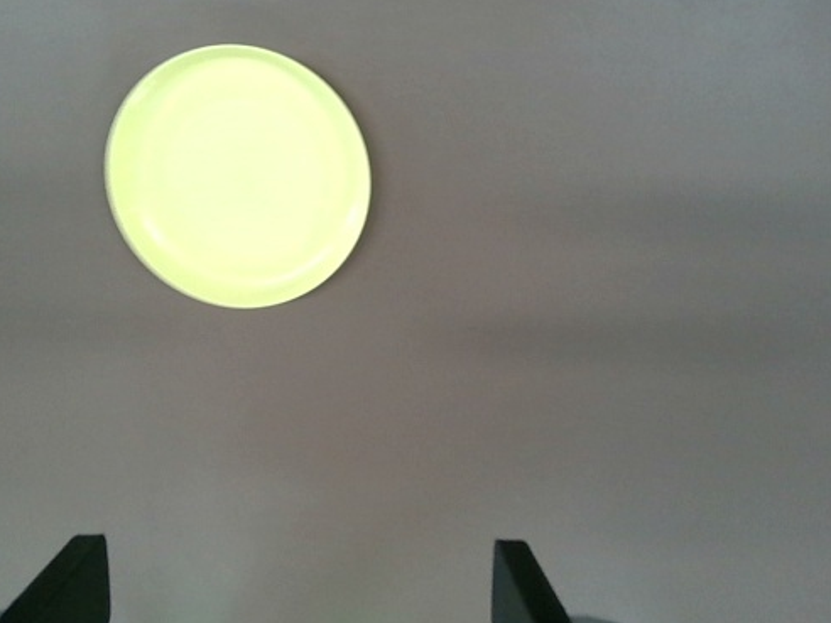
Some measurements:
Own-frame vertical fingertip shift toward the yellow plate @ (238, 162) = up
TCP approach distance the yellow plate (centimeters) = 32.3
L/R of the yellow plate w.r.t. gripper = left
